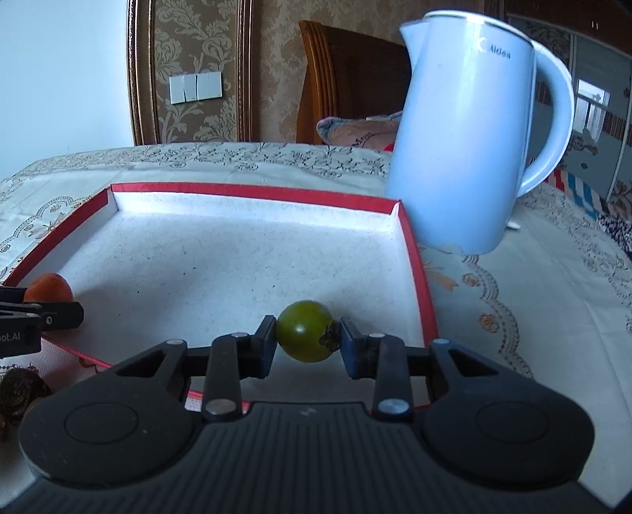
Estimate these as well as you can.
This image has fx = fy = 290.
How distant is the point at (276,103) from the point at (223,88) (millimetres)? Format: JSON
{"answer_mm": 259}
Find the distance between the point at (473,185) and the camera. Give it in millimetres. Format: JSON
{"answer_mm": 238}
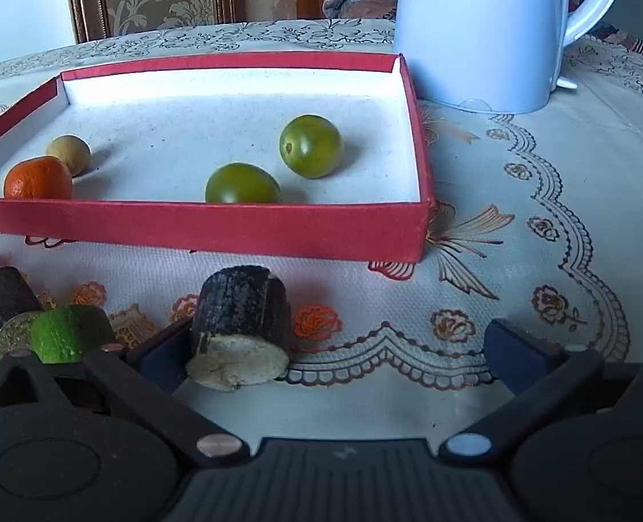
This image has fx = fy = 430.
How distant is the point at (562,112) from the point at (311,95) (millimetres)? Format: JSON
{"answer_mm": 215}
Find the distance between the point at (311,95) and the camera. Give it in millimetres. Format: JSON
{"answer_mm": 313}
